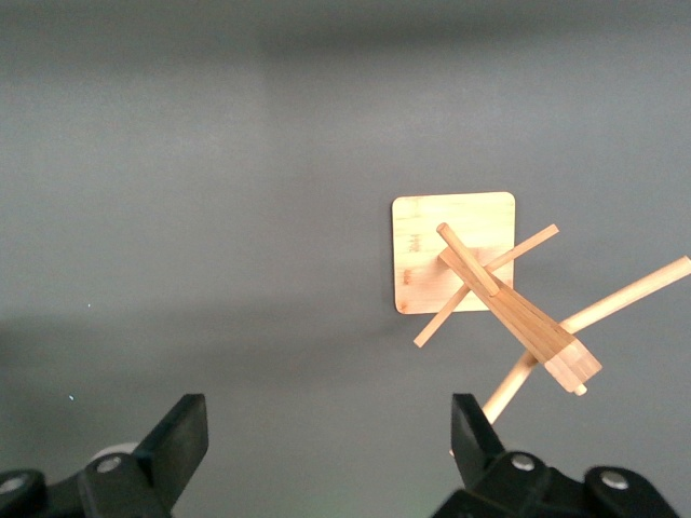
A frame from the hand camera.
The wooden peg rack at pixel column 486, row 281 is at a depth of 0.340 m.
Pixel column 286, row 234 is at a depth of 0.569 m.
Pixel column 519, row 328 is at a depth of 0.282 m.
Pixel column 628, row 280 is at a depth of 0.572 m.
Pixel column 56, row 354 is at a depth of 0.610 m.
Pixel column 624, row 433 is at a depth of 0.616 m.
